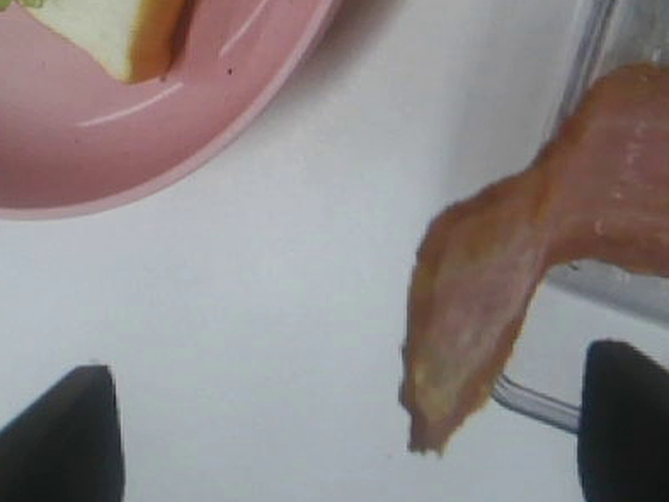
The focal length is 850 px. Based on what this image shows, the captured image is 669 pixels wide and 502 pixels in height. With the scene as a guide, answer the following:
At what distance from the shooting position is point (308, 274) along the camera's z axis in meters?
0.23

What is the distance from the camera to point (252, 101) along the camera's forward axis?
188 millimetres

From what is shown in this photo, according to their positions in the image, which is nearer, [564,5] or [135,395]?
[564,5]

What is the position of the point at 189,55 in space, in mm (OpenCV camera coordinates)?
(-37, -51, 217)

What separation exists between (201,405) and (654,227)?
13.9 centimetres

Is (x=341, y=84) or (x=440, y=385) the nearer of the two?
(x=440, y=385)

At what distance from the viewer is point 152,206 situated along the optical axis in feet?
0.79

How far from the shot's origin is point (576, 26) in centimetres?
19.4

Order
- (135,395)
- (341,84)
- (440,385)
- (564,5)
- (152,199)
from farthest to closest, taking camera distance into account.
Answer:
(135,395) > (152,199) > (341,84) > (564,5) > (440,385)

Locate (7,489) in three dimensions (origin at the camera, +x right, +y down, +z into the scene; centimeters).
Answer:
(-3.2, 2.4, 8.7)

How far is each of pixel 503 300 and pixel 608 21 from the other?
0.09 metres

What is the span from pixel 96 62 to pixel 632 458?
172 mm

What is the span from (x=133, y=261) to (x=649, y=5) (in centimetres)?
15.4

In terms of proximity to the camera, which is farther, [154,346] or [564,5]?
[154,346]

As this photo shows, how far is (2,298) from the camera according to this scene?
0.27 m

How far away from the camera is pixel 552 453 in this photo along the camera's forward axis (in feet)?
0.75

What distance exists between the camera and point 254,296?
0.790 ft

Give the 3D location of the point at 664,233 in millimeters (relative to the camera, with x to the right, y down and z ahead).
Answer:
(75, -4, 193)

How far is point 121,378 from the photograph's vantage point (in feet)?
0.86

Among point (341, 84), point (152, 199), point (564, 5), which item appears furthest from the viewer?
point (152, 199)

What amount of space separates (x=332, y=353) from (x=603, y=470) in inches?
5.16

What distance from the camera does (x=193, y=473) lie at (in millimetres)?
266

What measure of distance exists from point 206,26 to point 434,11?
5.8cm
